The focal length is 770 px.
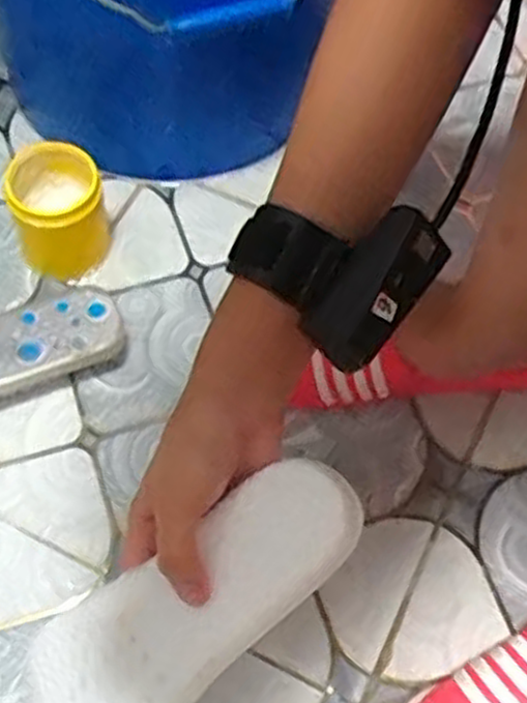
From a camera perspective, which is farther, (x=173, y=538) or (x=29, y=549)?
(x=29, y=549)

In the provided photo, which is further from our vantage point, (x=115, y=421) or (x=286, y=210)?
(x=115, y=421)

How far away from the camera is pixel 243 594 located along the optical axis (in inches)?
13.51

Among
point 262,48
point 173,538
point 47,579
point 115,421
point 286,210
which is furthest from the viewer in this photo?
point 262,48

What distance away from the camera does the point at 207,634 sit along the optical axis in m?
0.343

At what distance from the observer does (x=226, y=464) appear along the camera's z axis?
351 millimetres

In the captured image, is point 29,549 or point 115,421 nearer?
point 29,549

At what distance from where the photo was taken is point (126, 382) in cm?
53.3

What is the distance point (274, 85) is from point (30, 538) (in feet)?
1.236

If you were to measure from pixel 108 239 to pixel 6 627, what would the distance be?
29.1 centimetres

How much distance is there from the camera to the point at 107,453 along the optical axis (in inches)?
19.85

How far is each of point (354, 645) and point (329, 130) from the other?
290mm

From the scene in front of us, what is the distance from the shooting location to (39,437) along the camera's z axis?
0.507 metres

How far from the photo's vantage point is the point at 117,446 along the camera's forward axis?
507 mm

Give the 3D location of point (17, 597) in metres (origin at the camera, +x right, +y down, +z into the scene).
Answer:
(-0.153, 0.153, 0.455)

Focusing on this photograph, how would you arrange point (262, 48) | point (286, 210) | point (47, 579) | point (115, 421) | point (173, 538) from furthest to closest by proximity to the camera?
point (262, 48) → point (115, 421) → point (47, 579) → point (286, 210) → point (173, 538)

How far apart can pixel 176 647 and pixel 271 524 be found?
73mm

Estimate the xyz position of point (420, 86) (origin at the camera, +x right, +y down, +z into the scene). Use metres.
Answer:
(0.068, -0.114, 0.371)

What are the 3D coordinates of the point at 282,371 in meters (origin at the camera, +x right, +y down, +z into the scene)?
(0.008, 0.010, 0.366)

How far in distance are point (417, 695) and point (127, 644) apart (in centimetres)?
19.4

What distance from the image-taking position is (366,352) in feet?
1.092

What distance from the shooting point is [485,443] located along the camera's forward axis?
0.534 metres

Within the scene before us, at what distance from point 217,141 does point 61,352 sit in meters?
0.214
